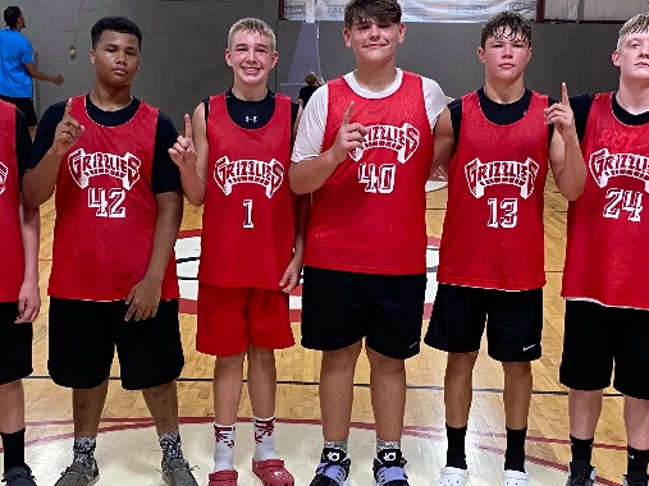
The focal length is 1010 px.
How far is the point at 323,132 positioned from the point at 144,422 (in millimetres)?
1523

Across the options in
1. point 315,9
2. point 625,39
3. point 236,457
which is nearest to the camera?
point 625,39

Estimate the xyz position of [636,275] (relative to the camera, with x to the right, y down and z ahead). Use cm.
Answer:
(96, 10, 311)

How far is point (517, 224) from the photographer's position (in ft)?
10.5

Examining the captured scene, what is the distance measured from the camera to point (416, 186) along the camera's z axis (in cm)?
320

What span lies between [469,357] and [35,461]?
5.21 ft

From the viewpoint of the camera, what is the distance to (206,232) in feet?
10.8

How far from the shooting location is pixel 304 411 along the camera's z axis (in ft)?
13.9

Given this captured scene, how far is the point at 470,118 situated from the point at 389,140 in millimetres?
273

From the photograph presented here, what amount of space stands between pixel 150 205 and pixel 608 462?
6.32 feet

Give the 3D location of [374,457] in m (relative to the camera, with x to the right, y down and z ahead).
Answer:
(0.18, 0.79, 3.69)

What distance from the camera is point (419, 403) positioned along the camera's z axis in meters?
4.34

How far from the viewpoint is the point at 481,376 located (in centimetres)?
474

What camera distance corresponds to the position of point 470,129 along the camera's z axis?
3.18 m

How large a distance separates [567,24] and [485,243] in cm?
1316

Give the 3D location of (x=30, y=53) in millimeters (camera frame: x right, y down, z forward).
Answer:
(-3241, -2092, 11097)

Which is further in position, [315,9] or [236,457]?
[315,9]

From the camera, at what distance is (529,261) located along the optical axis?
126 inches

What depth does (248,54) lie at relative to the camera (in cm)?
321

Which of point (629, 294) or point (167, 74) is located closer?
point (629, 294)

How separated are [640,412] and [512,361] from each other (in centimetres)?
44

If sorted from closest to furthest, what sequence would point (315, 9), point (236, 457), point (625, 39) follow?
point (625, 39), point (236, 457), point (315, 9)
